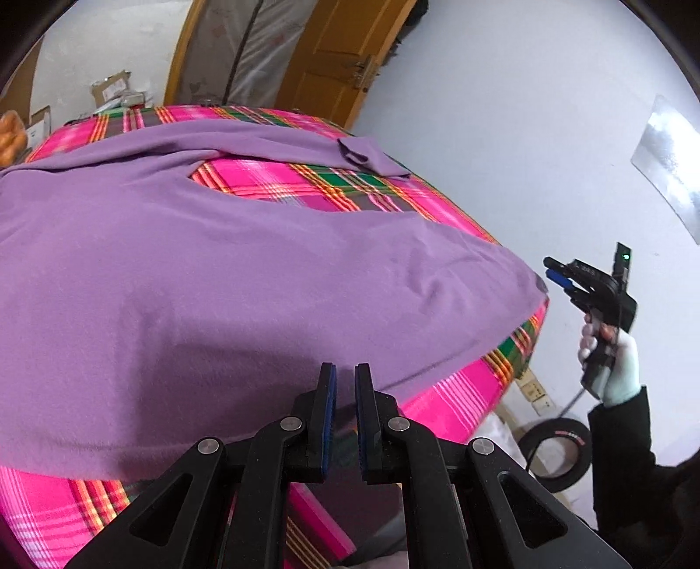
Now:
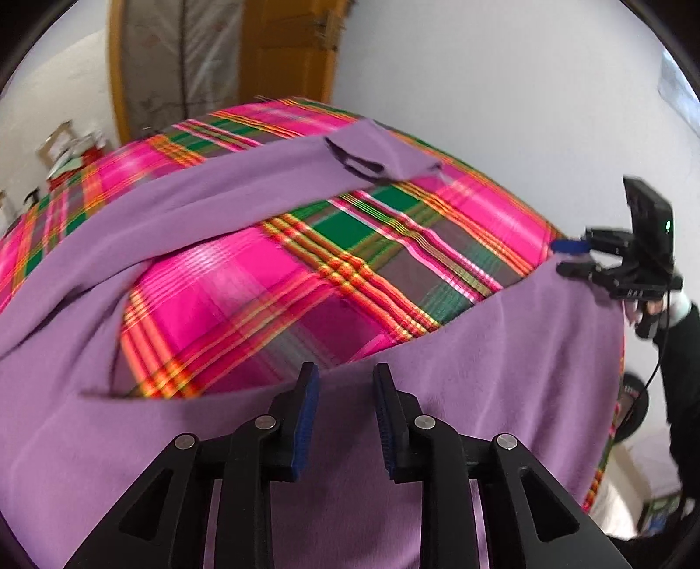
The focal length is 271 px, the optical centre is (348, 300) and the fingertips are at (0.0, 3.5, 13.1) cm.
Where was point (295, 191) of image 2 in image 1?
[311, 157]
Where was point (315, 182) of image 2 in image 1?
[324, 158]
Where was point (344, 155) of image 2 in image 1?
[346, 151]
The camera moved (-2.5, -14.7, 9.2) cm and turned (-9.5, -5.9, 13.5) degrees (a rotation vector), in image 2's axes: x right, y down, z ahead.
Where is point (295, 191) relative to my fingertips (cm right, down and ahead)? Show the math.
Same point in image 1: (311, 157)
Lens distortion: too large to triangulate
Depth by eye ≈ 21.8 cm
Right of the camera ≈ -4.6 cm
Down from the camera ≈ -9.5 cm
Offset = (right, down, depth) - fingertips = (-4.6, -9.5, 21.8) - (0.0, 3.5, 13.1) = (-4.6, -13.0, 8.7) cm
Is that point where the fingertips would close? no
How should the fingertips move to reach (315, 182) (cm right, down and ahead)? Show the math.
Same point in image 1: (324, 158)
Lens distortion: too large to triangulate
Depth by eye ≈ 23.1 cm
Right of the camera ≈ -3.0 cm
Down from the camera ≈ -10.9 cm
Offset = (right, down, depth) - fingertips = (-3.0, -10.9, 23.1) - (0.0, 3.5, 13.1) = (-3.0, -14.4, 10.0) cm
Is that point where the fingertips would close? no
